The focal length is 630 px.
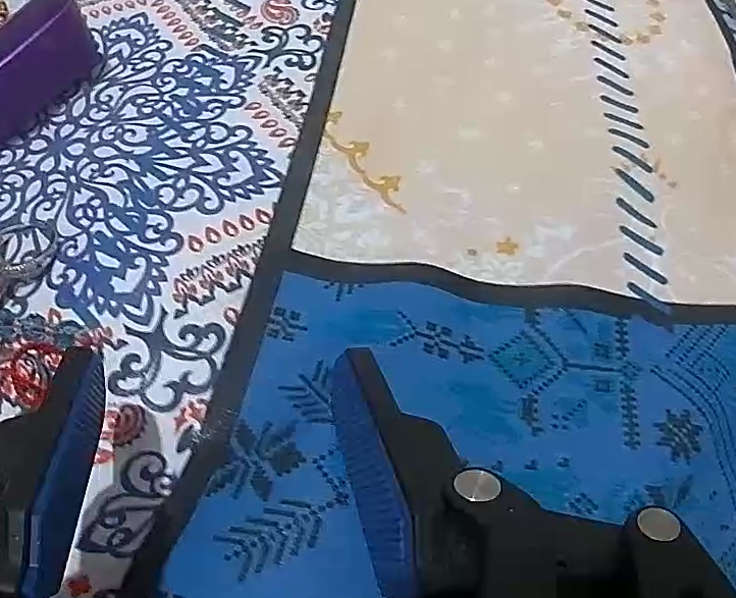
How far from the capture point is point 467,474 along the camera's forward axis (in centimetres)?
8.7

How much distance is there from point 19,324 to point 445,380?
0.107 metres

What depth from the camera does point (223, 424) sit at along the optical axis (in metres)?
0.133

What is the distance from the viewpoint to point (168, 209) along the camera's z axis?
0.546 feet

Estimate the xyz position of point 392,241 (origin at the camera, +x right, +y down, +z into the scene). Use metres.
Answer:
(0.007, -0.015, 0.170)

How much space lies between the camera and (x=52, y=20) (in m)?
0.165

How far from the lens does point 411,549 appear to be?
0.077 metres

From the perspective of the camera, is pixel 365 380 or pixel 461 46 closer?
pixel 365 380

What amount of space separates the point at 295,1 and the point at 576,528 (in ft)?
0.682

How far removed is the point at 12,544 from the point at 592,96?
0.697ft

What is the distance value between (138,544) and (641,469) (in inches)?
4.21

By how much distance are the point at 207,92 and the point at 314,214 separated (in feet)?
0.203

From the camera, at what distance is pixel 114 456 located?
0.421 feet

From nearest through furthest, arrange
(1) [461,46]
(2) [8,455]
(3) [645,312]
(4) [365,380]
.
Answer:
(2) [8,455], (4) [365,380], (3) [645,312], (1) [461,46]

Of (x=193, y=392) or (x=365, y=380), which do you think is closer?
(x=365, y=380)

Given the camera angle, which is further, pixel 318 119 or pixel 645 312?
pixel 318 119

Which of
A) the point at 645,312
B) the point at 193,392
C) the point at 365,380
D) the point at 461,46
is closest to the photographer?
the point at 365,380

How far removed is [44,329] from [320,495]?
3.23 inches

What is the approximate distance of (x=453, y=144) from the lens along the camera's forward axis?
0.190 m

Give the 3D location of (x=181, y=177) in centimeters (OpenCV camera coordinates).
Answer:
(-5.3, -3.5, 17.3)

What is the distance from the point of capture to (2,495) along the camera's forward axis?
2.81 inches

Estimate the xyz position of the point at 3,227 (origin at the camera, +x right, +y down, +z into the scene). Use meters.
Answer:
(-0.106, -0.019, 0.161)

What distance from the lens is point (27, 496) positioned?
0.072m
